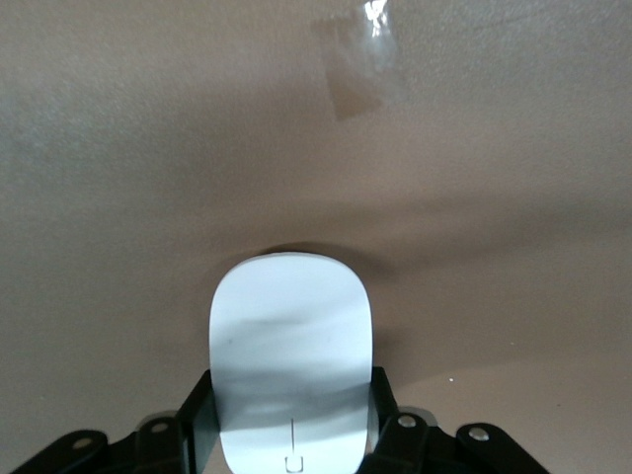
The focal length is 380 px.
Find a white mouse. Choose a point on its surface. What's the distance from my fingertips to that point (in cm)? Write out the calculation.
Where the fingertips would meet: pixel (295, 385), depth ≈ 16.4 cm
White mouse: pixel (290, 341), depth ≈ 13.6 cm
Forward = object depth − fingertip depth = 13.6 − 16.4 = -2.8 cm
Right of the fingertips ≈ 0.0 cm
Down from the fingertips ≈ -2.7 cm
Straight-line distance = √(forward² + right² + down²) = √((-2.8)² + 0.0² + (-2.7)²) = 3.9 cm
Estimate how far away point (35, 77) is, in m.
0.117
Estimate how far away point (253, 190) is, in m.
0.133
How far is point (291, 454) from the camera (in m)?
0.148
